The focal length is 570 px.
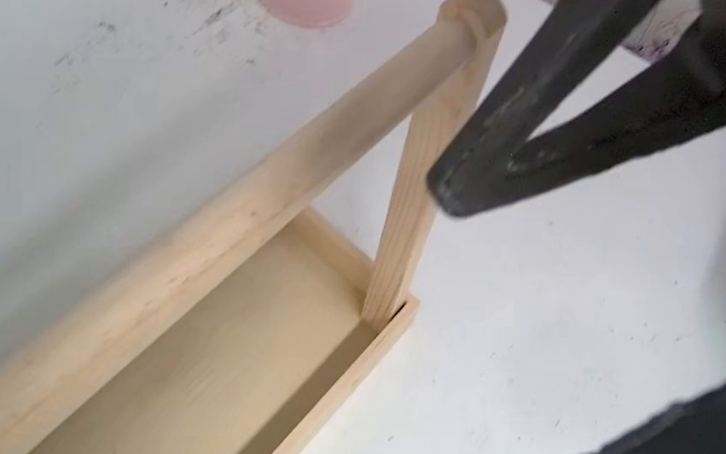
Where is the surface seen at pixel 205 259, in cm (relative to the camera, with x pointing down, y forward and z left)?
(0.8, 15.0, 4.0)

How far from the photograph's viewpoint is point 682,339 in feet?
1.449

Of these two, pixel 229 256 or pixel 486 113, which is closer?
pixel 486 113

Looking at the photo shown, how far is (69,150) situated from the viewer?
0.466 meters

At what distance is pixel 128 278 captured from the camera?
0.146 m

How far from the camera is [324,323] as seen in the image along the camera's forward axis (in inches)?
16.14

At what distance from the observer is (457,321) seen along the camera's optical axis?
425mm

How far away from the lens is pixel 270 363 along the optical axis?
0.389m

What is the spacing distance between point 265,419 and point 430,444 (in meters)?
0.109

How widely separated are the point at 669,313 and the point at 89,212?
0.458m

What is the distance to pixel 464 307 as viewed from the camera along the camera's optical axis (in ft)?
1.419

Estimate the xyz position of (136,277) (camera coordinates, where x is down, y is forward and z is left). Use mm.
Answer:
(12, 145, 55)

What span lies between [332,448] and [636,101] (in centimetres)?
30.5

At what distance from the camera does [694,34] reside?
0.392ft

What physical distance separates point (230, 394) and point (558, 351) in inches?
9.40

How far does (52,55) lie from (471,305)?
0.406 meters

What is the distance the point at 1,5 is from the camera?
1.772 ft

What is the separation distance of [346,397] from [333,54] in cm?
31.7

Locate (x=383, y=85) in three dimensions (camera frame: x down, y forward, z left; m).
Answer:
(-0.043, 0.191, -0.007)
